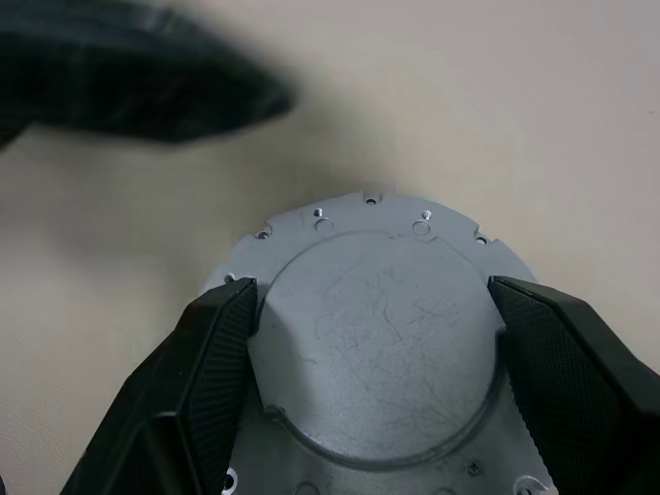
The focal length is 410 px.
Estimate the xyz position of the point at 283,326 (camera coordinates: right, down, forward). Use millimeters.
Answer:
(-9, 17, 90)

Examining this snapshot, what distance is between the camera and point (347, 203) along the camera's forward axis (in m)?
0.11

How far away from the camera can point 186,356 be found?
64 mm

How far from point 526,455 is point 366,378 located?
3.4cm

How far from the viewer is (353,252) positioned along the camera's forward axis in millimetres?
98

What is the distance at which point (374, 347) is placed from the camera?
86 millimetres

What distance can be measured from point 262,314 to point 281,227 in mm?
26

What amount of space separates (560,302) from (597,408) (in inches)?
0.78

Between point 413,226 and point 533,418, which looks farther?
point 413,226

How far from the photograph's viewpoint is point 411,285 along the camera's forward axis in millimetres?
93

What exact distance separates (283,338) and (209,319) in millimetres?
21

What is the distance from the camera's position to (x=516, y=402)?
82mm

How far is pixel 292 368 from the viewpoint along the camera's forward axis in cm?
8.5

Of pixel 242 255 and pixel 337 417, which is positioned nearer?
pixel 337 417

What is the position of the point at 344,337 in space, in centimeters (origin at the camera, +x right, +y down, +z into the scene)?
(0.4, 1.9, 8.8)

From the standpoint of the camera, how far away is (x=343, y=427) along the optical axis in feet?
0.26
